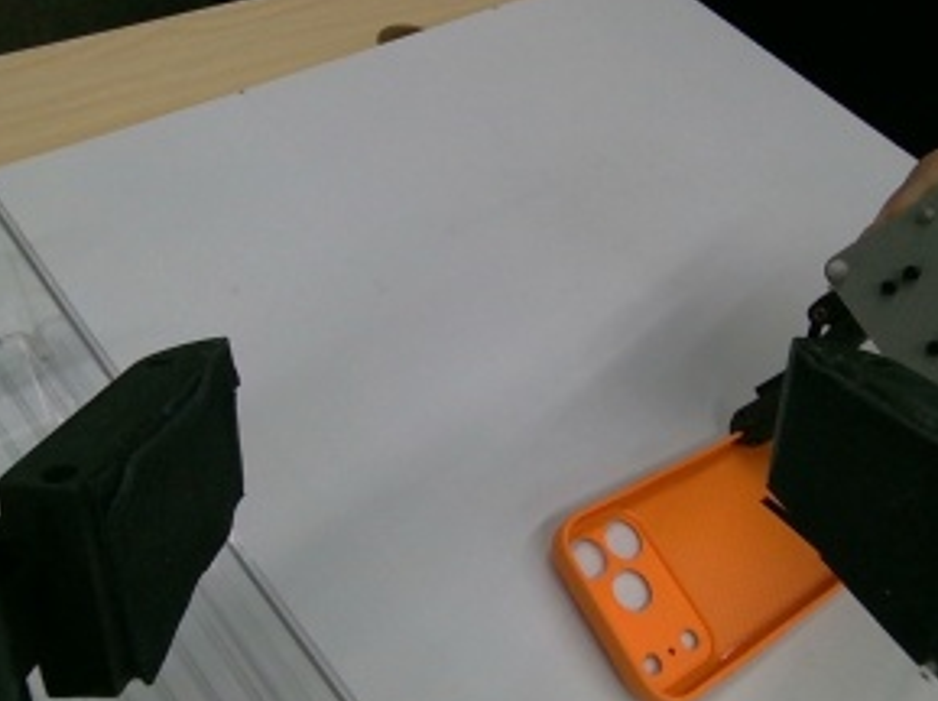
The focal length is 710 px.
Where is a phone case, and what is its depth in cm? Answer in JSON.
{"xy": [689, 576], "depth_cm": 28.1}
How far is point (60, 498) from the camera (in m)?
0.07
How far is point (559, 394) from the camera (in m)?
0.32
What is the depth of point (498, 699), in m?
0.24
